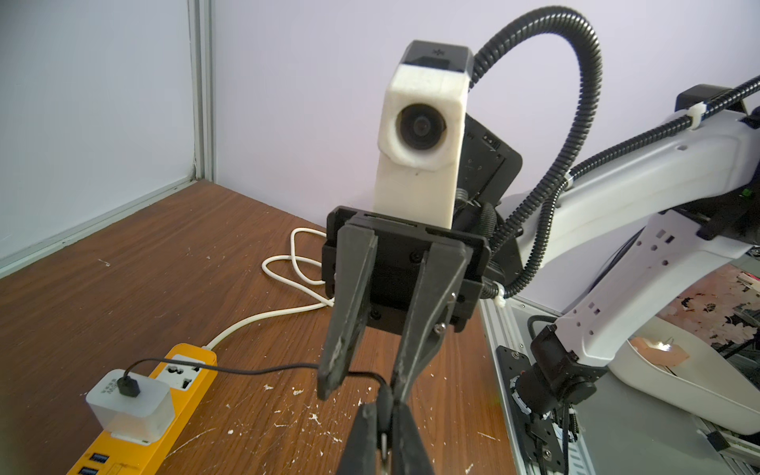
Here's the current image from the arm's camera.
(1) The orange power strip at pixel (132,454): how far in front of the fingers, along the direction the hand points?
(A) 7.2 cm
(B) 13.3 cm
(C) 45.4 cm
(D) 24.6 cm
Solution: (A)
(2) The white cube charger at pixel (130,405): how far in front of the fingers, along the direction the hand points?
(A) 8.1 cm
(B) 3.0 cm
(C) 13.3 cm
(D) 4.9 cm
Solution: (A)
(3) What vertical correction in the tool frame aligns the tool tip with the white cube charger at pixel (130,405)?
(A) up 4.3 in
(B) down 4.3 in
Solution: (B)
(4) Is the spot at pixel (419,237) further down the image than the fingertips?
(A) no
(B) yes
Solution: (A)
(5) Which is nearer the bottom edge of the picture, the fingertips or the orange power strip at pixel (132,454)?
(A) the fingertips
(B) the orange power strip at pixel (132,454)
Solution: (B)
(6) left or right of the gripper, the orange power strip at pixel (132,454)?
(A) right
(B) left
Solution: (B)
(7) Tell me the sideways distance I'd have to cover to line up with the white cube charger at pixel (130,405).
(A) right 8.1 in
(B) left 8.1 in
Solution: (B)
